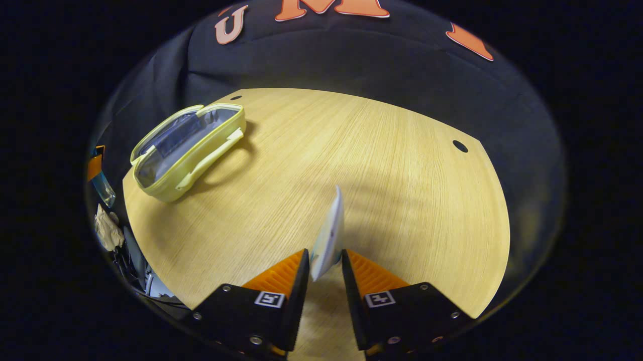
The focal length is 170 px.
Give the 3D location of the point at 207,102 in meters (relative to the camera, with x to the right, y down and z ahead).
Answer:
(-0.696, -0.567, 0.667)

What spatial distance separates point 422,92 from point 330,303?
60.2 centimetres

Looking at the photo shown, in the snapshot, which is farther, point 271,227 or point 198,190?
point 198,190

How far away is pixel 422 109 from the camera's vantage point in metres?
0.406

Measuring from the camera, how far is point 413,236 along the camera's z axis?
0.609ft

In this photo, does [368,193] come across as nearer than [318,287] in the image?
No

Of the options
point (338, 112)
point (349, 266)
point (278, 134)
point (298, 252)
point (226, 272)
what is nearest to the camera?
point (349, 266)

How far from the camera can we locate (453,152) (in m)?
0.295

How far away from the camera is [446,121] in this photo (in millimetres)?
387

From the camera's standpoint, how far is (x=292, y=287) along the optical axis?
0.079m

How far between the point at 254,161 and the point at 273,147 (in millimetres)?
51

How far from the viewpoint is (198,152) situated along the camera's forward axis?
0.709ft

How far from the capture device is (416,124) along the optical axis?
36.4 centimetres

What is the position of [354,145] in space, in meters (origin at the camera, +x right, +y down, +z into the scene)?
(0.062, -0.088, 0.303)

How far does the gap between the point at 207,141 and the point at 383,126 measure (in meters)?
0.380

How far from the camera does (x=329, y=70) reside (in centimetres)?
41.4

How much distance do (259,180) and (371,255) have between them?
21.1 centimetres

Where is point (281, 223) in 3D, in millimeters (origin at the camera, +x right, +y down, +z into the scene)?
(-55, 59, 206)

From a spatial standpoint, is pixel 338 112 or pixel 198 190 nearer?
pixel 198 190

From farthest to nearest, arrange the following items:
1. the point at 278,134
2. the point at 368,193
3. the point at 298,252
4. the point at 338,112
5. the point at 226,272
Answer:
the point at 338,112 > the point at 278,134 > the point at 368,193 > the point at 226,272 > the point at 298,252

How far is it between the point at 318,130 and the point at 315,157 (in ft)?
0.315

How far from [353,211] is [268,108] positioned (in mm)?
428

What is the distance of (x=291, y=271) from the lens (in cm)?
10.0
